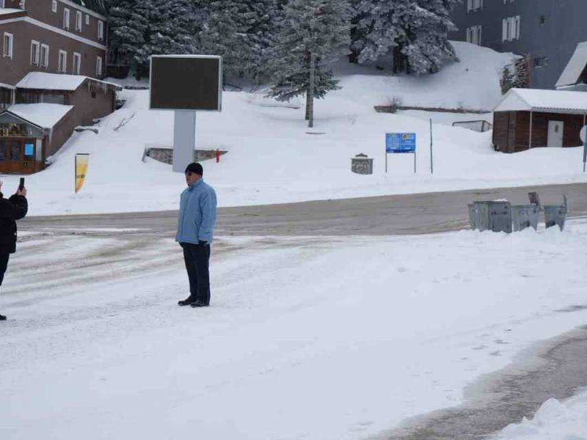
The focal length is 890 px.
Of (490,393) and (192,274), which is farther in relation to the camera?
(192,274)

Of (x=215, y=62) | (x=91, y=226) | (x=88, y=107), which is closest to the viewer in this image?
(x=91, y=226)

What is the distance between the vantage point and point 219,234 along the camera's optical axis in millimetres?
22924

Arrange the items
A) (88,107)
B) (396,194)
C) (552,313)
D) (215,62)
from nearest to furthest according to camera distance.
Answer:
(552,313), (396,194), (215,62), (88,107)

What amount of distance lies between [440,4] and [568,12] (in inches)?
376

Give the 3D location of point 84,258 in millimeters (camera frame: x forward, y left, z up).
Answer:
(17363, 4062, -742)

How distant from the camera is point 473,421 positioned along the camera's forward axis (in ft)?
20.8

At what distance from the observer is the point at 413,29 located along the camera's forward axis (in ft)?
221

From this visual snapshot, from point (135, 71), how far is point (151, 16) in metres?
5.14

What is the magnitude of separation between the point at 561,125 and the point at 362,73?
22758 millimetres

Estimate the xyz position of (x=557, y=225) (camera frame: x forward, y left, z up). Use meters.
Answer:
(21.58, -6.46, -0.14)

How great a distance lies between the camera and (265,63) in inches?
2500

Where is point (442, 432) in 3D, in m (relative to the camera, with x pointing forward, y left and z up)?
(6.05, -1.02, -1.46)

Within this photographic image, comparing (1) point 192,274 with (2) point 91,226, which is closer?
(1) point 192,274

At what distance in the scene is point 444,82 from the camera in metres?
68.7

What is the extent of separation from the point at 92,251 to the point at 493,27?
6114 centimetres

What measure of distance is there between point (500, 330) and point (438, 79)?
61.0m

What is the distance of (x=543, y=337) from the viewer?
9.71m

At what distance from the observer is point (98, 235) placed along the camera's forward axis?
22.3 metres

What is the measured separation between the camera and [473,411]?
6619mm

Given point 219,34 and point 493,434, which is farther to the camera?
point 219,34

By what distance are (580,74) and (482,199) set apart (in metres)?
29.3

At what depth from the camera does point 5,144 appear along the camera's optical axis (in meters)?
49.8
